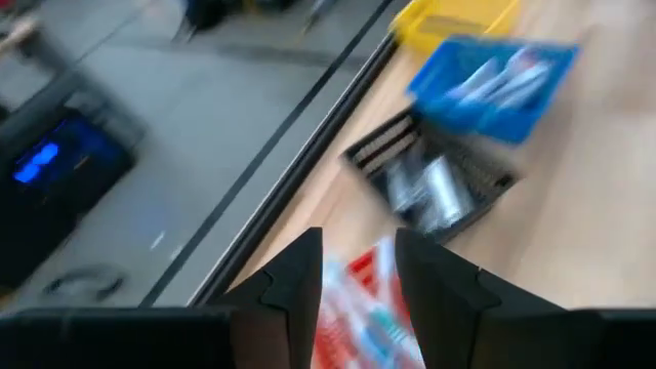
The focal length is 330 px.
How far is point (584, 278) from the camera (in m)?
0.28
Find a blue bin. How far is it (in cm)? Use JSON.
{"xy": [463, 52], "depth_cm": 44.0}
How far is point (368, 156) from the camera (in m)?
0.40
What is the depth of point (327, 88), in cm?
205.6
